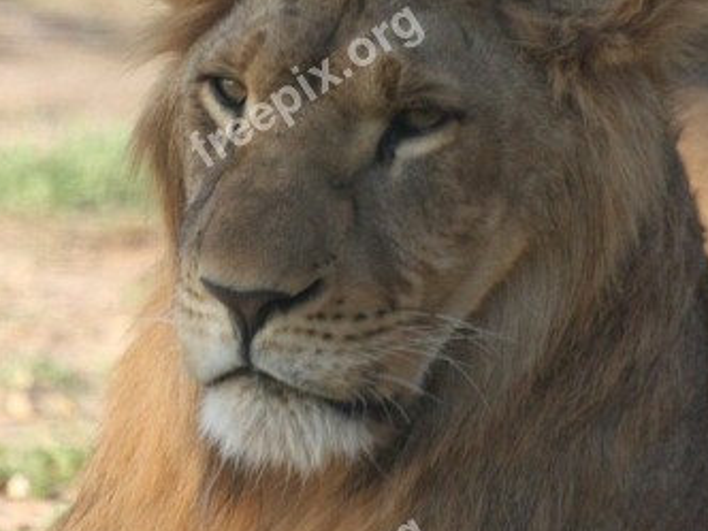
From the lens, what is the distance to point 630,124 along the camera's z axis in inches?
300

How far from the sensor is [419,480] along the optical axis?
24.6 feet

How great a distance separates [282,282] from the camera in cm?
688

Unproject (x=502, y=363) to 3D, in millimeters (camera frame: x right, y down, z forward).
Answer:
(190, 126, 7503)

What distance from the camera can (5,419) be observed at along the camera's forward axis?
12.9m

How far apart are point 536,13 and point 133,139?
73cm

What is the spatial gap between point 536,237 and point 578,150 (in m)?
0.13

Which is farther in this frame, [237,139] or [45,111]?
[45,111]

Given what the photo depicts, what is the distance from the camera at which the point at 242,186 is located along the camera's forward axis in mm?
7105

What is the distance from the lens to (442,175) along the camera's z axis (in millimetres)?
7210

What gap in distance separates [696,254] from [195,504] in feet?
2.62

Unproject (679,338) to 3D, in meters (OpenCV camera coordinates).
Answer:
(0.44, 0.10, 7.87)

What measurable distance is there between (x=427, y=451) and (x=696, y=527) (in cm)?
61

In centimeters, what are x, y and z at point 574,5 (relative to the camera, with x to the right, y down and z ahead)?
(28, -33, 753)

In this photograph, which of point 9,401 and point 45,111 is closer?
point 9,401

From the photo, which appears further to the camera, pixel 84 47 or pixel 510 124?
pixel 84 47

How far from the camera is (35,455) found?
12017mm

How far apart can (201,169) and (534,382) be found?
0.53m

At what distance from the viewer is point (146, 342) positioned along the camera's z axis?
26.5 feet

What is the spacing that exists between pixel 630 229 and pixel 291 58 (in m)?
0.58

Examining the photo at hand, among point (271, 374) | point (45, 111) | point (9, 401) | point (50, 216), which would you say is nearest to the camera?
point (271, 374)

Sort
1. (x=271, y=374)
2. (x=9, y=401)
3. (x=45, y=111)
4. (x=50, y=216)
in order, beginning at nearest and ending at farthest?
(x=271, y=374) < (x=9, y=401) < (x=50, y=216) < (x=45, y=111)

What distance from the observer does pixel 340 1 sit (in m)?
7.38
